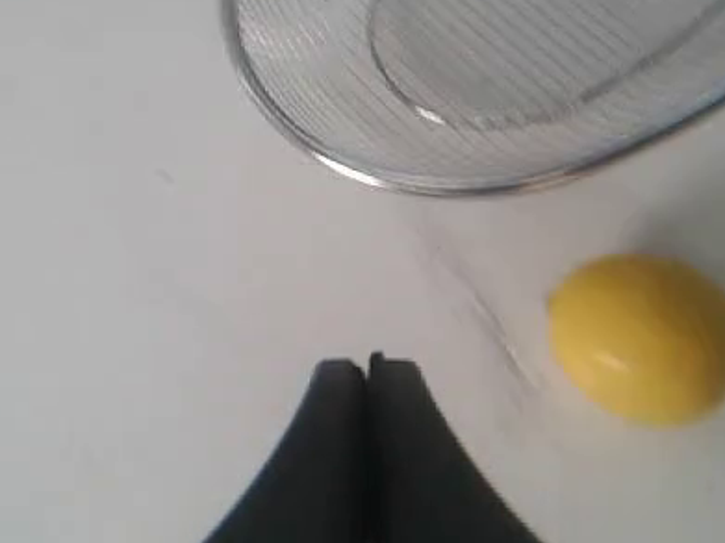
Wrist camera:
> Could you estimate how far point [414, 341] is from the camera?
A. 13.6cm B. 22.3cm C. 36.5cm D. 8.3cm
C
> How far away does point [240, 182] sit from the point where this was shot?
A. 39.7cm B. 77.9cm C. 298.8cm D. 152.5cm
A
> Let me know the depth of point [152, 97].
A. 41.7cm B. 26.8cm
A
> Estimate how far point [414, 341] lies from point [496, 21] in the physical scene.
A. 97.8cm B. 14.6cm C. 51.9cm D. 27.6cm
B
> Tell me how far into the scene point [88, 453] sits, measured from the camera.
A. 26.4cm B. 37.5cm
B
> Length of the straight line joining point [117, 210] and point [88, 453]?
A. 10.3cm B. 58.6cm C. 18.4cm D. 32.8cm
A
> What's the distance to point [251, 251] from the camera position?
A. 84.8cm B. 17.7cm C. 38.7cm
C
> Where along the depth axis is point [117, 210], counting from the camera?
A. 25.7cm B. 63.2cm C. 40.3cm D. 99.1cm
C
